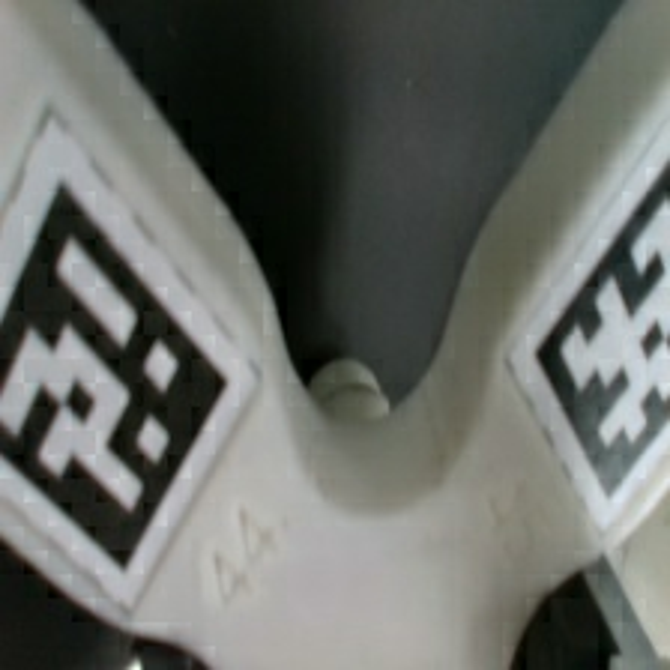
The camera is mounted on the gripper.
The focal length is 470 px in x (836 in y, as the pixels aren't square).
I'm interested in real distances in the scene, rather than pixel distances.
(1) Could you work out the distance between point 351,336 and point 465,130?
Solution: 3.7 cm.
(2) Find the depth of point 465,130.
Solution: 10.8 cm.
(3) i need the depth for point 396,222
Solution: 10.4 cm.
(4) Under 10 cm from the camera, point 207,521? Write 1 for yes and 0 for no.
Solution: 1
